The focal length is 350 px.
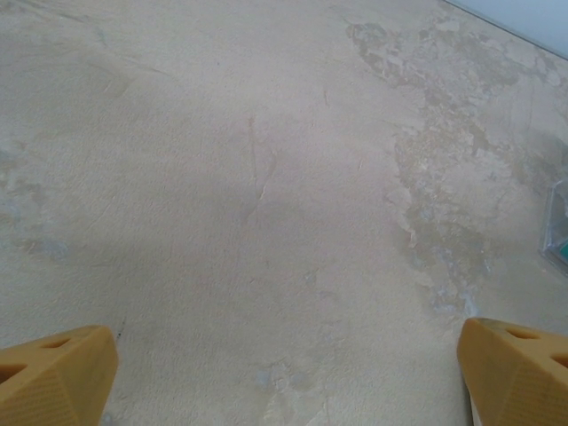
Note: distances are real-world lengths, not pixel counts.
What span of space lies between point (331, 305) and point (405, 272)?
0.064m

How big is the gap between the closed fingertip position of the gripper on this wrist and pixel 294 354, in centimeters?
10.0

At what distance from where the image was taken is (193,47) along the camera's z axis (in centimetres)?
25.2

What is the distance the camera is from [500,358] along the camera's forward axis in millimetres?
76

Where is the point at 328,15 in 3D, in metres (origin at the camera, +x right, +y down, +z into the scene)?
(0.047, -0.190, 0.334)

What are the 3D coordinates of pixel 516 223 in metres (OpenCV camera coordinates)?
(0.208, 0.011, 0.302)

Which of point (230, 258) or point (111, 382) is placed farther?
point (230, 258)

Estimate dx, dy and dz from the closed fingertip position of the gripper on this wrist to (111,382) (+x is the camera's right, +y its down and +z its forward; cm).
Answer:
(-4.7, 1.2, -0.1)

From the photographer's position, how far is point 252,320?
0.603ft

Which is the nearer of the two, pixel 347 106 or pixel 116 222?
pixel 116 222

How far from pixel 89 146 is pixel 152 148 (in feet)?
0.110

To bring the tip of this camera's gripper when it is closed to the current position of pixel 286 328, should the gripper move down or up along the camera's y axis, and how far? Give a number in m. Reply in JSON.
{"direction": "down", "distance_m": 0.030}

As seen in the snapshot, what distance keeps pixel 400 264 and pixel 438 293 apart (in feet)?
0.111

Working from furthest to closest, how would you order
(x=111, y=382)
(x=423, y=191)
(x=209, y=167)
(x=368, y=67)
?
(x=368, y=67) > (x=423, y=191) > (x=209, y=167) > (x=111, y=382)

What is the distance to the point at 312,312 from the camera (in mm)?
198

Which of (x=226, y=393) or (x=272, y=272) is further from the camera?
(x=272, y=272)

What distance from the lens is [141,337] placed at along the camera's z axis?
0.162 metres

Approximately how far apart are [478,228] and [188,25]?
279 millimetres

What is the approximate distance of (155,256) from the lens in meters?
0.180

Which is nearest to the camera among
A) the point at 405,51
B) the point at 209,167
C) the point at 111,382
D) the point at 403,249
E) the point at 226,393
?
the point at 111,382

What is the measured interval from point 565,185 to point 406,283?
0.236 meters

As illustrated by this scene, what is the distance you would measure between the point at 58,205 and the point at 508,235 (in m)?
0.327

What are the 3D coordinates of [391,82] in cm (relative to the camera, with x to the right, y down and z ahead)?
(10.4, -12.0, 32.2)

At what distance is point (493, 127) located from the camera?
1.167 feet

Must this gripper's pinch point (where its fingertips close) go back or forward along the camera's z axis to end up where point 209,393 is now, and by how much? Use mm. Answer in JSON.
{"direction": "forward", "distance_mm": 68}

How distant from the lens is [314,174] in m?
0.242

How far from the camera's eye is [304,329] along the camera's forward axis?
19.2 centimetres
